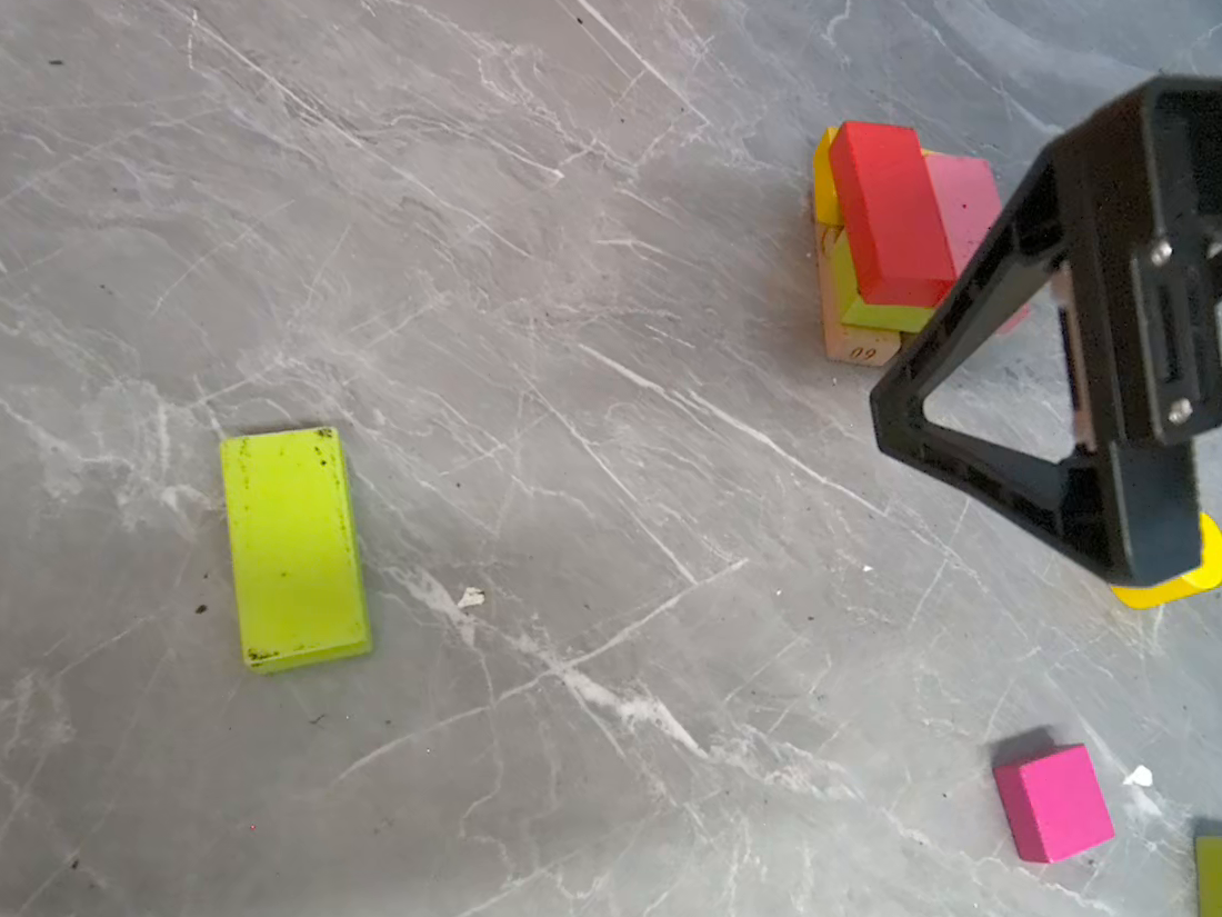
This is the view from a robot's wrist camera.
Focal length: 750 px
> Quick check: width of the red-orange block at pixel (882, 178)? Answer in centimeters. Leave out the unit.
3.4
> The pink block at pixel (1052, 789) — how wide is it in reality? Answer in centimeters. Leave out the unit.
3.3
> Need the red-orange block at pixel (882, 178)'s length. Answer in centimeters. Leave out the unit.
6.4
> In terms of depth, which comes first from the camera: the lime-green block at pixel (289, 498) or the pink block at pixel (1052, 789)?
lime-green block
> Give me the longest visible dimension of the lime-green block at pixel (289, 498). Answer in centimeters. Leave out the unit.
6.2
